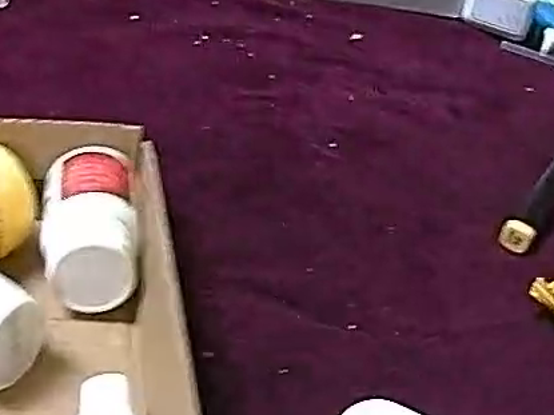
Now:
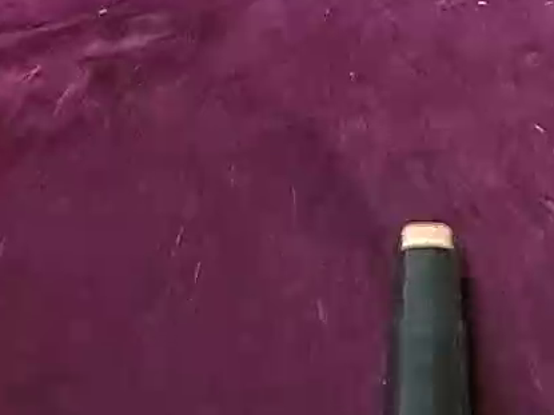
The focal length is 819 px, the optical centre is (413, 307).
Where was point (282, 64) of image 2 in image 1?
[536, 135]
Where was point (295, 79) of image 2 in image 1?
[543, 142]
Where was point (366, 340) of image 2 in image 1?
out of view
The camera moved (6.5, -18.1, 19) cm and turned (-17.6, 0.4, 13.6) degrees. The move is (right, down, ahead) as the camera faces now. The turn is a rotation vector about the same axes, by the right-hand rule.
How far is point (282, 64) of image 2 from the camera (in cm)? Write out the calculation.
In image 1: (536, 135)
Lens distortion: too large to triangulate
Depth by eye ≈ 22.6 cm
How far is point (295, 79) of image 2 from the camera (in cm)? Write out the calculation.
In image 1: (543, 142)
Lens distortion: too large to triangulate
Depth by eye ≈ 22.3 cm
